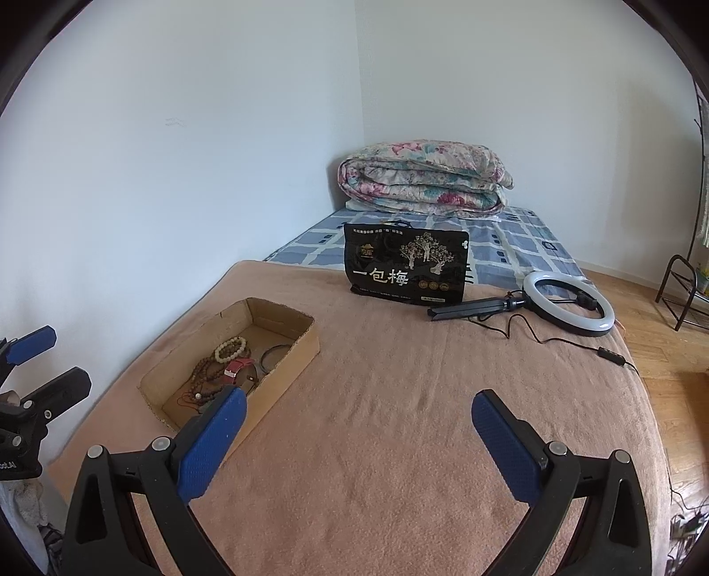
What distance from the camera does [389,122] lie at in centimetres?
130.2

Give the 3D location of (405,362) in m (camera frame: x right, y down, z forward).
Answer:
(0.073, 0.083, 0.406)

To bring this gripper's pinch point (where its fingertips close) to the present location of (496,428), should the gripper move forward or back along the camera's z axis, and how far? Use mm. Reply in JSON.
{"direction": "back", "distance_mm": 46}

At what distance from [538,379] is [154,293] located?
2.430 feet

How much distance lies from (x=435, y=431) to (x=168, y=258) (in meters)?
0.61

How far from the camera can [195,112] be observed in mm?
432

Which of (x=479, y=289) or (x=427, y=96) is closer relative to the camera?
(x=479, y=289)

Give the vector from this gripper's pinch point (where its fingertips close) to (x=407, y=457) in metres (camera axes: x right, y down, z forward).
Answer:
(0.056, 0.136, 0.147)

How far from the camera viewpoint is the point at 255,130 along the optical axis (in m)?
0.64

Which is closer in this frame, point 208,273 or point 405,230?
point 405,230

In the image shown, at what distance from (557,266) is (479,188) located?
1.509 ft

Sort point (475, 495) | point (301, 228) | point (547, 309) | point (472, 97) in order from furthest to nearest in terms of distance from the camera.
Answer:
point (472, 97) > point (301, 228) > point (547, 309) > point (475, 495)

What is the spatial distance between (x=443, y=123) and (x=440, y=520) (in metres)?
1.65

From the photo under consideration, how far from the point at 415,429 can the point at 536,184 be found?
5.143 feet

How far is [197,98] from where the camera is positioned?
417 mm

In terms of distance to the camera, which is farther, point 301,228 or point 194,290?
point 301,228

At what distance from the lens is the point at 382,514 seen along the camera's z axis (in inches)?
8.71

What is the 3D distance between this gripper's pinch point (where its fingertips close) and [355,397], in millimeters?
243

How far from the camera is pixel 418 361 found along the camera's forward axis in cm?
40.4

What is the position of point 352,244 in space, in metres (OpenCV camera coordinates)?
(-0.010, -0.123, 0.523)

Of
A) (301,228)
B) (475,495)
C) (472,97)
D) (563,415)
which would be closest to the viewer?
(475,495)

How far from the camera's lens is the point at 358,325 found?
1.592 ft

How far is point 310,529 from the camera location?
20.7cm

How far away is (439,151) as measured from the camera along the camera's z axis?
0.93 meters

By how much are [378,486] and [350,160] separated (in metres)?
1.13

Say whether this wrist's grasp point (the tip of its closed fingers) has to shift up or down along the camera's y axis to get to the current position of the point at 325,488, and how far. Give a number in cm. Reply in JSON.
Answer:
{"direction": "down", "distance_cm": 16.0}

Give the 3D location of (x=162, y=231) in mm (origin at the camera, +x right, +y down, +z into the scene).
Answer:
(-418, -164, 462)
